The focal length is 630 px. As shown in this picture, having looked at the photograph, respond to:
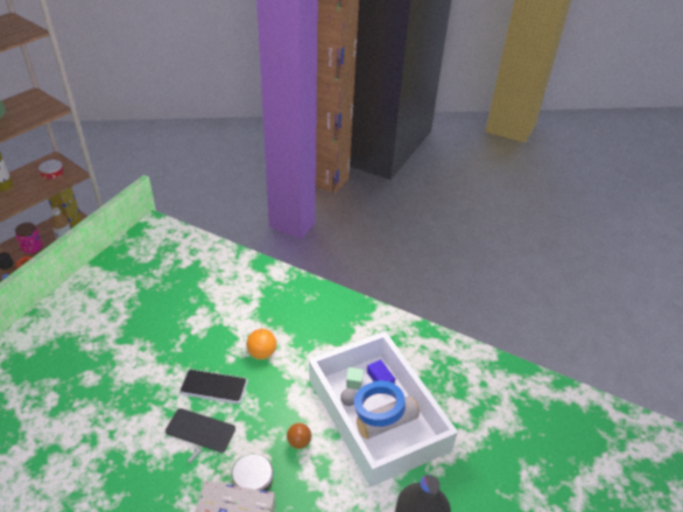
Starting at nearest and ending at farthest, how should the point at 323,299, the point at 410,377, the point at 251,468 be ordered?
1. the point at 251,468
2. the point at 410,377
3. the point at 323,299

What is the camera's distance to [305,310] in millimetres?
1647

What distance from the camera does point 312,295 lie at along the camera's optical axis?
5.542 ft

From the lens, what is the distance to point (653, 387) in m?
2.399

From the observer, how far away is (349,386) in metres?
1.462

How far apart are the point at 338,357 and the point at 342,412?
16.2 centimetres

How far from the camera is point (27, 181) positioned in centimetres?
229.2

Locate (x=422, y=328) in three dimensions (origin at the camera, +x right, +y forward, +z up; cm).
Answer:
(20.5, 161.9, -18.5)

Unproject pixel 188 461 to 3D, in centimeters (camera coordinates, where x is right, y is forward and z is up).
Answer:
(-32.4, 130.4, -43.4)

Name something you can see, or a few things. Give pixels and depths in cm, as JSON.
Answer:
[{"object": "phone", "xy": [213, 386], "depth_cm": 144.6}]

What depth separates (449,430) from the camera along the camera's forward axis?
1311mm

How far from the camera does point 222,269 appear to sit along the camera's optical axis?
1750 millimetres

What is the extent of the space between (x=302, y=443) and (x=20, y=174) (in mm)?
1672

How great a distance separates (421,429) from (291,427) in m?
0.288

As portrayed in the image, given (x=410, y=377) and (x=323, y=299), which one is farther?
(x=323, y=299)

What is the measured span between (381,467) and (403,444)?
12.4 cm

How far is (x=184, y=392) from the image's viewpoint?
1430mm
